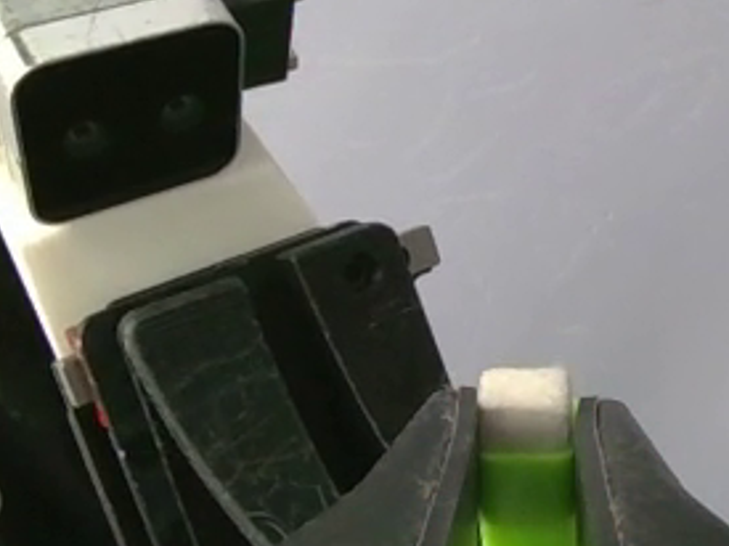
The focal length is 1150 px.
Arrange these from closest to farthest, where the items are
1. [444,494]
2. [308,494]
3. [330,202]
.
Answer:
1. [444,494]
2. [308,494]
3. [330,202]

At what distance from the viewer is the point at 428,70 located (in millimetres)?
702

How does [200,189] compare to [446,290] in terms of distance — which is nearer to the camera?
[200,189]

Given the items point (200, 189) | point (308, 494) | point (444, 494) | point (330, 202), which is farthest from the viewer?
point (330, 202)

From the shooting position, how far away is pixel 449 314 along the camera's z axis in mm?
708

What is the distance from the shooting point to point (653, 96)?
2.362 ft

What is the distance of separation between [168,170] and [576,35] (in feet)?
1.728

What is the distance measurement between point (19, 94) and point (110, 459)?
0.073 meters

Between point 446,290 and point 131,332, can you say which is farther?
point 446,290

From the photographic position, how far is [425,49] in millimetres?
701

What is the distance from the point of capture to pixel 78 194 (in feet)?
0.737

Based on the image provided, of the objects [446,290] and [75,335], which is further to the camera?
[446,290]

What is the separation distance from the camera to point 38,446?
0.313 meters

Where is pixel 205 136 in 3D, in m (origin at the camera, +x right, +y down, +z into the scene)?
(-0.030, -0.026, 0.231)

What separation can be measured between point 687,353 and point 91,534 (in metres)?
0.498

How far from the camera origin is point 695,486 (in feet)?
2.393

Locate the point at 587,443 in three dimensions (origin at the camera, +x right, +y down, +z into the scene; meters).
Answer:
(0.024, 0.018, 0.120)

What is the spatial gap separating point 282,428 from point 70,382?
0.042 meters

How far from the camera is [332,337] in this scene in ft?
0.708

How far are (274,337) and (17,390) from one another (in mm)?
114

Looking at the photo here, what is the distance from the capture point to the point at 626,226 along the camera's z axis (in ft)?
2.361

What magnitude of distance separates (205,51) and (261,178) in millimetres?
37

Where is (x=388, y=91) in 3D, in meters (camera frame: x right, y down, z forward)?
(0.017, -0.109, 0.699)
